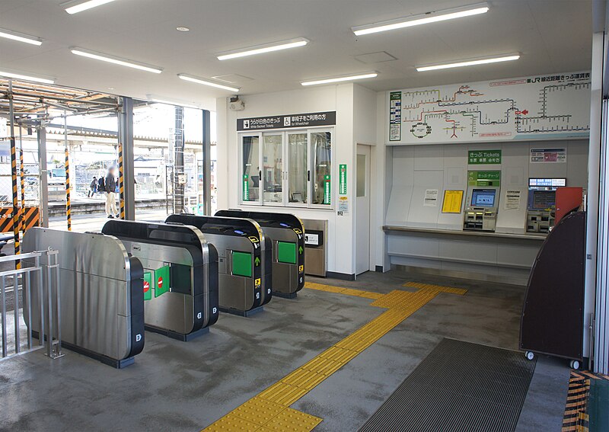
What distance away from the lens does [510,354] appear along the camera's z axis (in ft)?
14.8

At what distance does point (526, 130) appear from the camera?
6895 millimetres

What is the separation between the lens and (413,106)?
25.4 feet

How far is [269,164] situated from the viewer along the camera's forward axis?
8391 millimetres

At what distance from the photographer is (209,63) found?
624 cm

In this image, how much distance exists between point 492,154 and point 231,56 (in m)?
4.47

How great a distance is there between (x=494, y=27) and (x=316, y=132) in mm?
3587

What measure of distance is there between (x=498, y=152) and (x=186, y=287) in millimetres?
5442

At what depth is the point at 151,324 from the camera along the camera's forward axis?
201 inches

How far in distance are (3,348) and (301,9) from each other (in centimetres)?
396

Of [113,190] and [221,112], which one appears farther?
[113,190]

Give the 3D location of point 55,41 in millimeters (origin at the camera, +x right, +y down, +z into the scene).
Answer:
(-2818, -1970, 5227)

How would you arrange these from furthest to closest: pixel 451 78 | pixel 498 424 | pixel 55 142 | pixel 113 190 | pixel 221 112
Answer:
pixel 55 142
pixel 113 190
pixel 221 112
pixel 451 78
pixel 498 424

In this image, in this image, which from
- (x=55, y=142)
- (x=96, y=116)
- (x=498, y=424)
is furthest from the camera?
(x=55, y=142)

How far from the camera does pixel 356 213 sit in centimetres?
775

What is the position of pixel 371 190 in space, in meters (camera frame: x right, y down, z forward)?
(1.20, -0.46, 8.23)

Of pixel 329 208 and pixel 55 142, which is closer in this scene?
pixel 329 208

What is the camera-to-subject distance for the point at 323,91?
7.65 m

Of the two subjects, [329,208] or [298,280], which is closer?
[298,280]

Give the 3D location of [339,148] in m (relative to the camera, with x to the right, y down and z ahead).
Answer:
(0.58, -1.09, 7.53)

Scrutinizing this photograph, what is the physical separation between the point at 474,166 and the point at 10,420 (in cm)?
702

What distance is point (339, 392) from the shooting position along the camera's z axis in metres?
3.66

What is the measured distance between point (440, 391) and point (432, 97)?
17.1 ft
